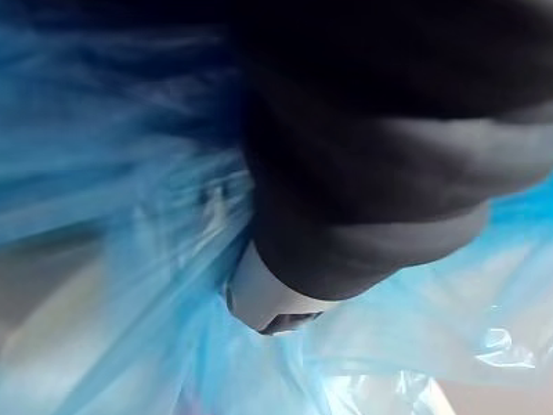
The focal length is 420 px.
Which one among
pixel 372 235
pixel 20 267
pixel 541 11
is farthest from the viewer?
pixel 20 267

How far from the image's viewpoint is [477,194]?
0.07m

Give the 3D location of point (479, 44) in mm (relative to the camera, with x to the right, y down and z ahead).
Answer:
(22, -18, 49)

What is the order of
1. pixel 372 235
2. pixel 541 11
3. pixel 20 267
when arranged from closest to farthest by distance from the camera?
pixel 541 11
pixel 372 235
pixel 20 267

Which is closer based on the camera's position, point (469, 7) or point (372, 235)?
point (469, 7)

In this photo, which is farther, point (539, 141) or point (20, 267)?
point (20, 267)

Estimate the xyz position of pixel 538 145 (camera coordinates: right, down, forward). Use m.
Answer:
(0.037, -0.009, 0.061)

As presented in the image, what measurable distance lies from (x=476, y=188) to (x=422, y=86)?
0.065ft

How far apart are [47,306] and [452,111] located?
0.11m

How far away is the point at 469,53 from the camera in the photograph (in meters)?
0.05

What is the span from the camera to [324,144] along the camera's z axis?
66mm

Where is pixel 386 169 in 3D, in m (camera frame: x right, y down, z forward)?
(0.016, -0.005, 0.063)

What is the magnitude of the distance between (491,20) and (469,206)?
33 millimetres

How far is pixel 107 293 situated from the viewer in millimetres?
116

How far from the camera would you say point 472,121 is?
57 millimetres

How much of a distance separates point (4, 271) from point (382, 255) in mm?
103

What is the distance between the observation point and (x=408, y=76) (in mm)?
53

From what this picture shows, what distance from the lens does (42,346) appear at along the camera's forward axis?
115 mm

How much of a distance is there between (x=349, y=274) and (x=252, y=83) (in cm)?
4.1

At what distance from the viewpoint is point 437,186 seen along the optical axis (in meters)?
0.06

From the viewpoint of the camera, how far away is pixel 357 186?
0.221 feet

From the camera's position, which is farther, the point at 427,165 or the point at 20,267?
the point at 20,267

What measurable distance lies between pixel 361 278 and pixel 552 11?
54 mm
